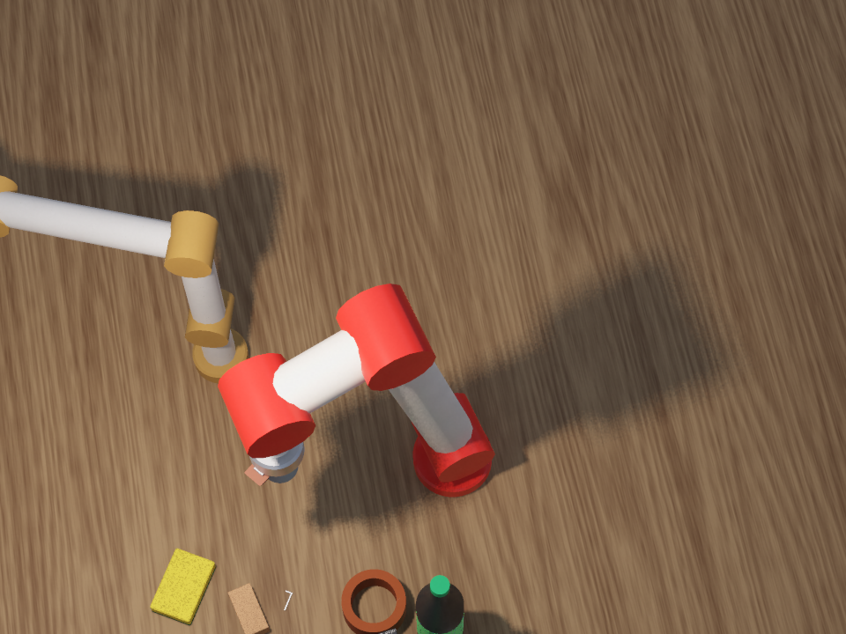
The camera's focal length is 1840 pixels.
### What depth does the camera see pixel (358, 319) at, in m?
2.54 m

### Any idea how far the sponge seen at (182, 586) is from pixel (78, 201), in m?
0.77 m

### How far is pixel (147, 305) from where the picture was taken, in m?
3.31 m

